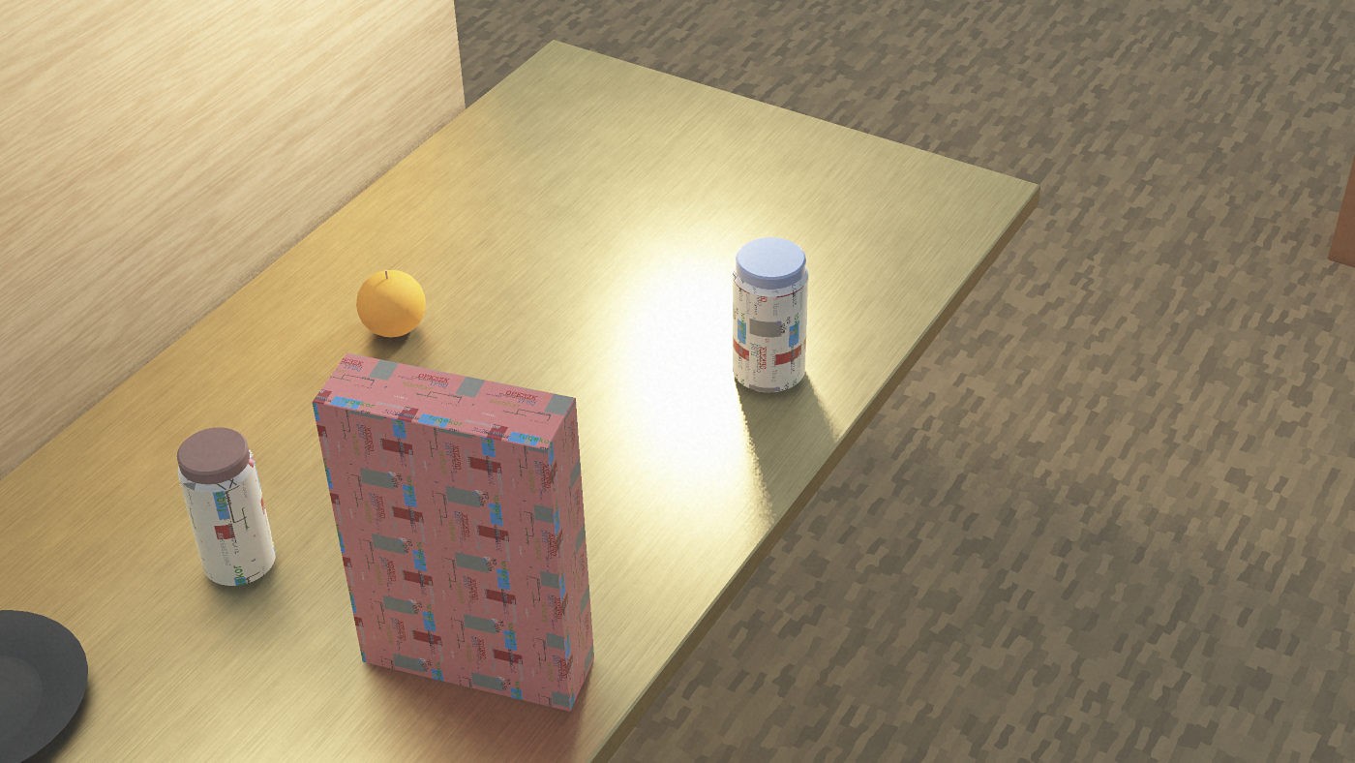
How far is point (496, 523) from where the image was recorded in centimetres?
141.1

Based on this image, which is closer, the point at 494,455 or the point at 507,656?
the point at 494,455

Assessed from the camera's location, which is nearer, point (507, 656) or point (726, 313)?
point (507, 656)

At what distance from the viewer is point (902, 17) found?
13.637ft

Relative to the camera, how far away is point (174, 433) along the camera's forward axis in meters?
1.808

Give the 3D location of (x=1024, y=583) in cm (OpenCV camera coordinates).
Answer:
(53.2, 31.0, 283.6)

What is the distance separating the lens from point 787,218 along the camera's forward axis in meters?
2.063

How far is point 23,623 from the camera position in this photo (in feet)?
5.255

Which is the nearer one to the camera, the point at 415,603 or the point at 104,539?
the point at 415,603

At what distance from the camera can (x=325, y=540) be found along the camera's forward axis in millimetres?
1692

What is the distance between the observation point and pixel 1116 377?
320.1 cm

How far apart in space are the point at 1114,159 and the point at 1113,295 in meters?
0.452

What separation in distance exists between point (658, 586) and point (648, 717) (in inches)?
41.46

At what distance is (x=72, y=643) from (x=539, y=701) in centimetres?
40.8

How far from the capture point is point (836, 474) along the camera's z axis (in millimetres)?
3027

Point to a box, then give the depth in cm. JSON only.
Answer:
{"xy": [460, 527], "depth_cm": 142.7}

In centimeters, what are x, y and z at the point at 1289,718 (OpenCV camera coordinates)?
(87.0, 48.0, 262.8)

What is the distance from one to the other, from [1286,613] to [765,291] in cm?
139.2
